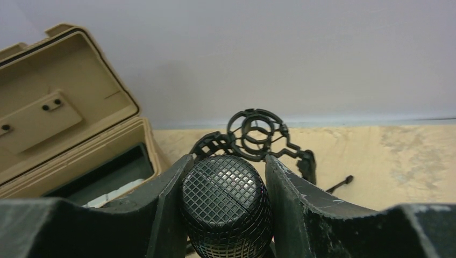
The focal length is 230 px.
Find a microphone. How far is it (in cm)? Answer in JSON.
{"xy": [225, 207], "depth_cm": 9.8}
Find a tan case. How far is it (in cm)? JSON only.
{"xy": [62, 137], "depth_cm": 57.8}
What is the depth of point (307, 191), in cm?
8.7
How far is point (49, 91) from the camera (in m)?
0.52
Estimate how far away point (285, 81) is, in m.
0.60
